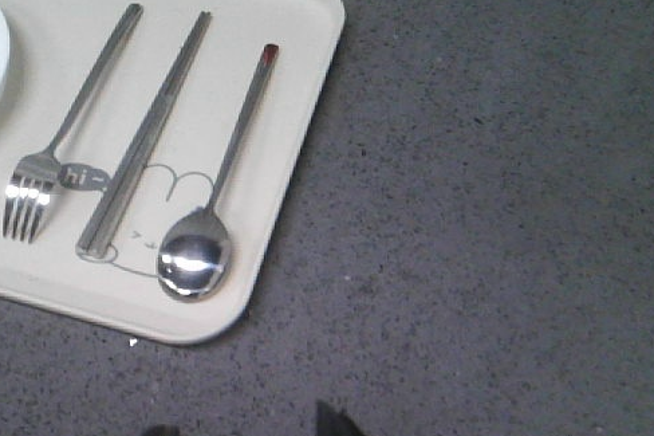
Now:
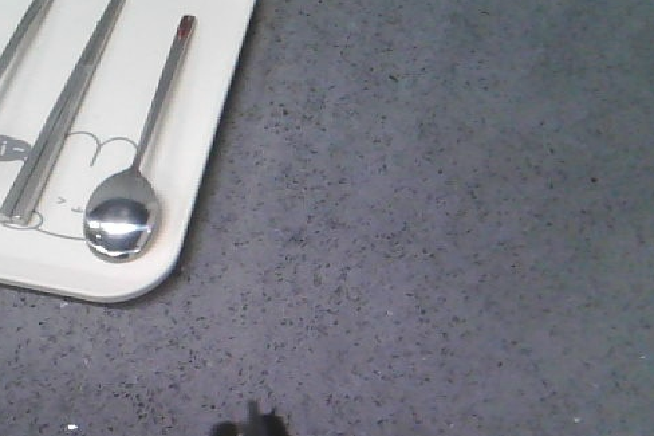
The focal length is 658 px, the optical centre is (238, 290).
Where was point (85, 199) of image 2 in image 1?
[159, 235]
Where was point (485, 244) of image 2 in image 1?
[564, 308]
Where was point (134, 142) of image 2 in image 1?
[210, 179]
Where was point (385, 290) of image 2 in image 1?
[454, 350]
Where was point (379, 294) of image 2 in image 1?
[448, 354]
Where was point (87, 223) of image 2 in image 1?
[160, 258]
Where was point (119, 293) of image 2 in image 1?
[188, 334]
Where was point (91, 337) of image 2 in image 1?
[158, 377]
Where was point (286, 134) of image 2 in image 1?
[362, 177]
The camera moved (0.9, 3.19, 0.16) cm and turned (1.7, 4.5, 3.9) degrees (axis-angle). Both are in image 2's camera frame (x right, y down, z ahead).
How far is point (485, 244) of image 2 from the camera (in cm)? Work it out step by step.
In image 1: (564, 308)
Lens distortion: small
With the camera's turn undone = (564, 308) rotated by (-1.7, -4.5, -3.9) degrees = (503, 307)
Shift in y = 307 - 244 = 63 px
Pixels from centre = 307 - 290 = 17 px
Depth = (focal length * move down - pixels from centre * move ahead) / shift = (658 * 3.19 - 17 * 0.16) / 63 = (2099.02 - 2.72) / 63 = 2096.3 / 63 = 33.3 cm
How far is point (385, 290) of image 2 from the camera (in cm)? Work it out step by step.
In image 1: (454, 350)
Lens distortion: small
With the camera's turn undone = (454, 350) rotated by (-1.7, -4.5, -3.9) degrees = (403, 355)
Shift in y = 355 - 290 = 65 px
Pixels from centre = 355 - 290 = 65 px
Depth = (focal length * move down - pixels from centre * move ahead) / shift = (658 * 3.19 - 65 * 0.16) / 65 = (2099.02 - 10.4) / 65 = 2088.62 / 65 = 32.1 cm
